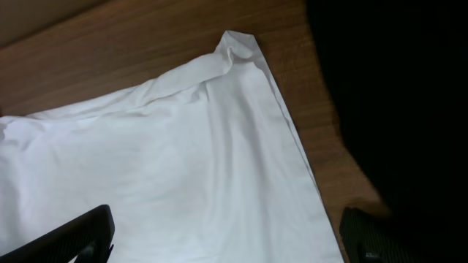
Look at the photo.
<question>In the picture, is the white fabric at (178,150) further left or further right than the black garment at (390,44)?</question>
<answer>left</answer>
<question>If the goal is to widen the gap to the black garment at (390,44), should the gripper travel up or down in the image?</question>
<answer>down</answer>
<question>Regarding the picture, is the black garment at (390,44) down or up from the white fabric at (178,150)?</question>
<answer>up</answer>
